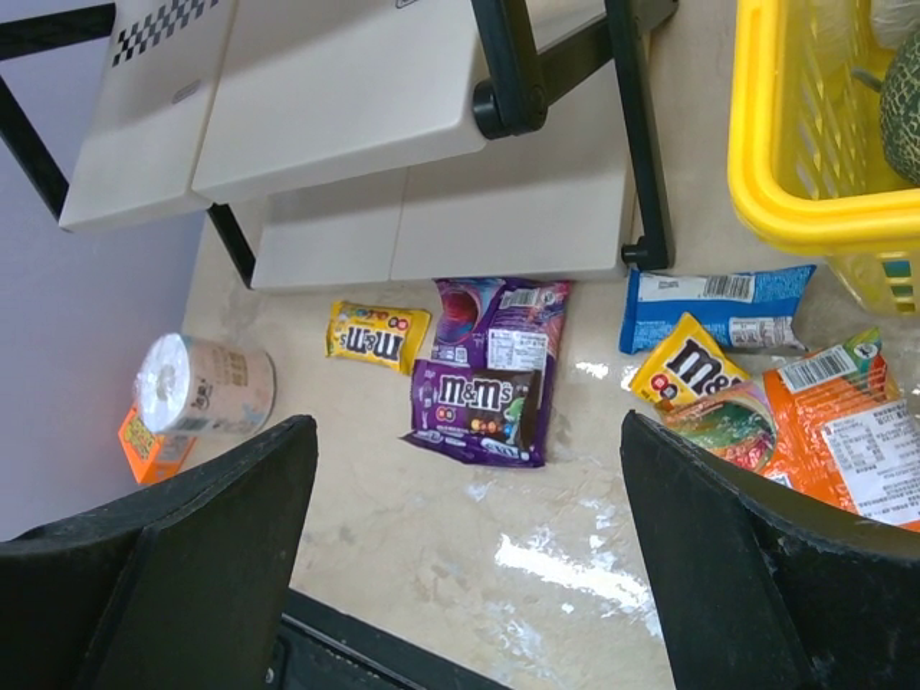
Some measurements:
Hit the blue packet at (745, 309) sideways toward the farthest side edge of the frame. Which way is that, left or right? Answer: left
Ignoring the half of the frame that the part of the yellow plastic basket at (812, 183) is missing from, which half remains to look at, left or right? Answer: right
